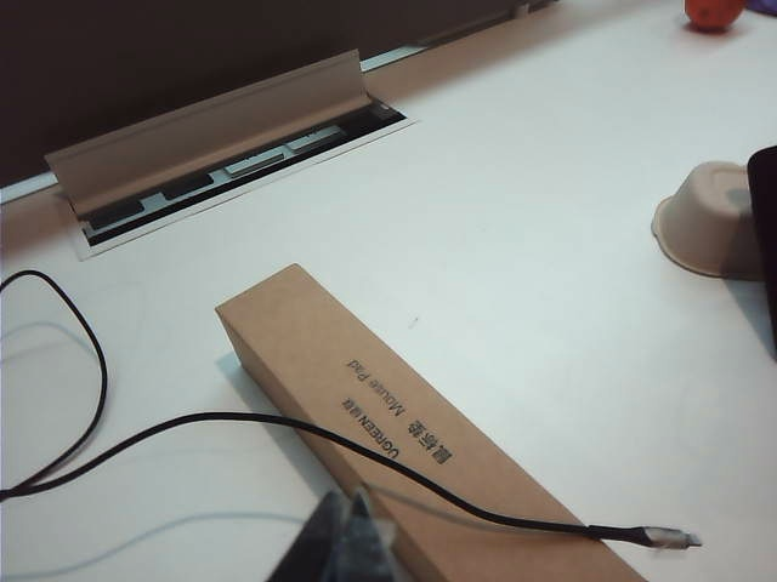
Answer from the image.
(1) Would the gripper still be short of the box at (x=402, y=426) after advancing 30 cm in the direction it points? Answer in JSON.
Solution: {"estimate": false}
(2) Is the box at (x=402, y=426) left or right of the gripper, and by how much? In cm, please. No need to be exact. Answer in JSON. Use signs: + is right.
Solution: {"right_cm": 1}
